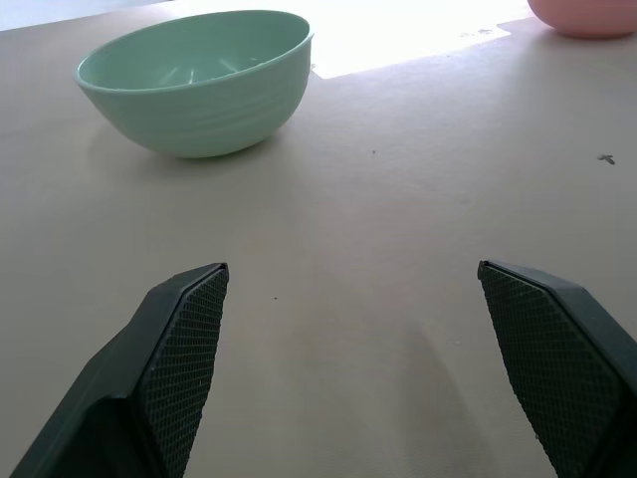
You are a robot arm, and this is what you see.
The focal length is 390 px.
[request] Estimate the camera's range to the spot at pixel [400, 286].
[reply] ~0.146 metres
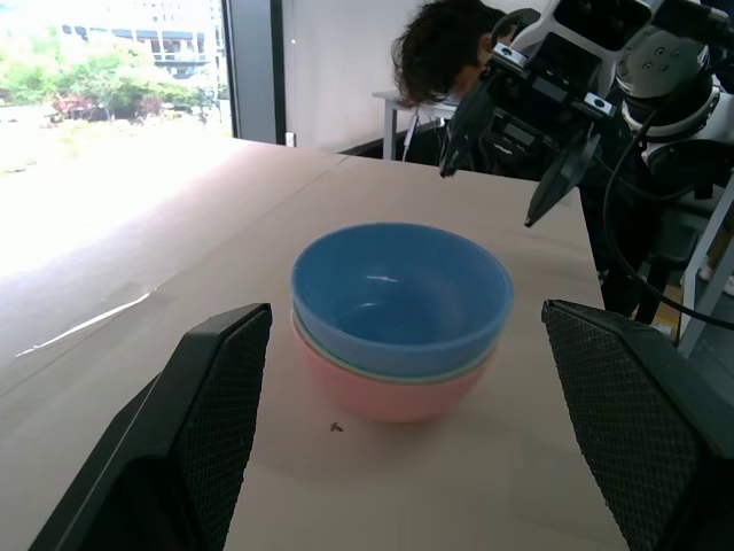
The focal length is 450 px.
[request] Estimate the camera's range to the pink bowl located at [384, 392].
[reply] ~0.234 metres
